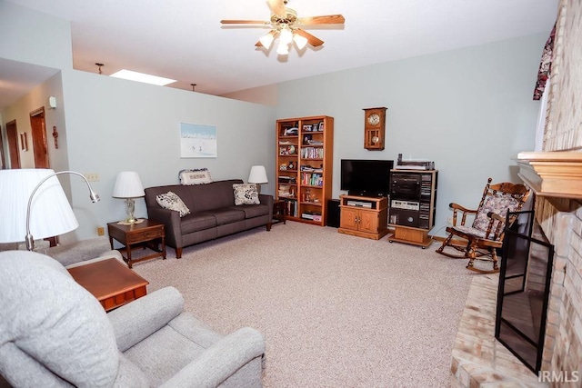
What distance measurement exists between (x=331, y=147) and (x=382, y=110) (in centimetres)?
116

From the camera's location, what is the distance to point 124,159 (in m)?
4.19

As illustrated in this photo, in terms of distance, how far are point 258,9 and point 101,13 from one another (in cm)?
170

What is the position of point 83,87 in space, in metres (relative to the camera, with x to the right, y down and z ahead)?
(-2.61, -1.34, 3.72)

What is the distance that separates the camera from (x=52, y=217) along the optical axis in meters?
1.38

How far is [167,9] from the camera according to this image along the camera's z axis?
3.12m

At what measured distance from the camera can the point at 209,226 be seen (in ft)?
13.8

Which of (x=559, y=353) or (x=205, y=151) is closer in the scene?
(x=559, y=353)

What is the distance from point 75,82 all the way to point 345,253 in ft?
13.3

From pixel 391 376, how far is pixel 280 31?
9.85 ft

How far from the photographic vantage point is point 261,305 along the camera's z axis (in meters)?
2.66

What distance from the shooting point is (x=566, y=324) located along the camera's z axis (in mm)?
1355

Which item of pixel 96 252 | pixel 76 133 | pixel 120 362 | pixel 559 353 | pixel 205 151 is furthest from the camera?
pixel 205 151

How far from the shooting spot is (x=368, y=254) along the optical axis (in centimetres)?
398

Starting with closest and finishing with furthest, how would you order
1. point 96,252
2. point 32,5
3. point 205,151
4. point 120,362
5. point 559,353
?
point 120,362 → point 559,353 → point 96,252 → point 32,5 → point 205,151

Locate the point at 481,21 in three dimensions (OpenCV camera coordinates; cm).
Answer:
(214, -194, 334)

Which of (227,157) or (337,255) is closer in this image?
(337,255)

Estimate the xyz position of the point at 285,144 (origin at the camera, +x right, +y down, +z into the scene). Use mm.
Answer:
(-102, -1024, 6070)

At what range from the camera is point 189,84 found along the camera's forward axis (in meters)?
6.34

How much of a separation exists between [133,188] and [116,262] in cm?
182

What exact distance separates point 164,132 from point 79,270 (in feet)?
9.89

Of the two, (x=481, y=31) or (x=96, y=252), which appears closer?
(x=96, y=252)

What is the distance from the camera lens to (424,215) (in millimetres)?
4219
